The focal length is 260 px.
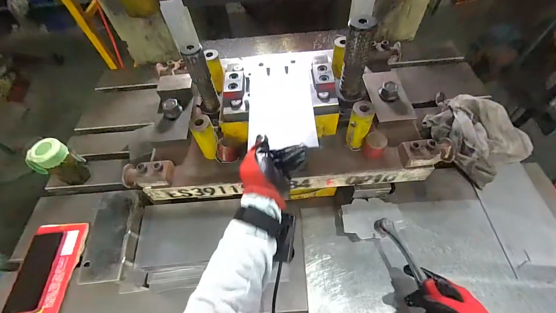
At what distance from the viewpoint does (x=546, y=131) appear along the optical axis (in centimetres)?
206.0

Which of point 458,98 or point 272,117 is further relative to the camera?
point 458,98

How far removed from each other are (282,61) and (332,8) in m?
1.533

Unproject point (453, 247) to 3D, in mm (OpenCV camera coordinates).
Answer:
(367, 190, 543)

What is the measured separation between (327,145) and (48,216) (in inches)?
27.95

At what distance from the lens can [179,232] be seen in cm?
53.9

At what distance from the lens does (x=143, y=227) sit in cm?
51.0

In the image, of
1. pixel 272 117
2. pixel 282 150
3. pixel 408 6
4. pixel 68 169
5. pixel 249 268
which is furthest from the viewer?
pixel 408 6

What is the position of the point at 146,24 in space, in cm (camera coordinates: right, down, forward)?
(-42.6, -42.7, 84.6)

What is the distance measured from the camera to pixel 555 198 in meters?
0.594

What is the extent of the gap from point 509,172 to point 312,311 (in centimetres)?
55.4

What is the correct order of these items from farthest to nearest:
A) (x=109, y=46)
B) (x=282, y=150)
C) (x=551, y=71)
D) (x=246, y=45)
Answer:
1. (x=551, y=71)
2. (x=246, y=45)
3. (x=109, y=46)
4. (x=282, y=150)

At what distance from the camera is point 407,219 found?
0.581m

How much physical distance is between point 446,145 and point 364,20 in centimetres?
27.6

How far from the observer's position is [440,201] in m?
0.604

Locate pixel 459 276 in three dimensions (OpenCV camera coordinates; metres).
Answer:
(0.354, 0.233, 0.509)

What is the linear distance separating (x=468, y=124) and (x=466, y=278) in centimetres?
36.1

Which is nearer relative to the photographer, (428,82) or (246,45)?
(428,82)

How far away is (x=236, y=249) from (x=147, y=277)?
1.013 feet

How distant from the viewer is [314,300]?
50.4 centimetres

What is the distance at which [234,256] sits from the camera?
32.2 centimetres

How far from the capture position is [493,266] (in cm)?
52.1

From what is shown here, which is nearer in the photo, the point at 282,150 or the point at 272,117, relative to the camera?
the point at 282,150
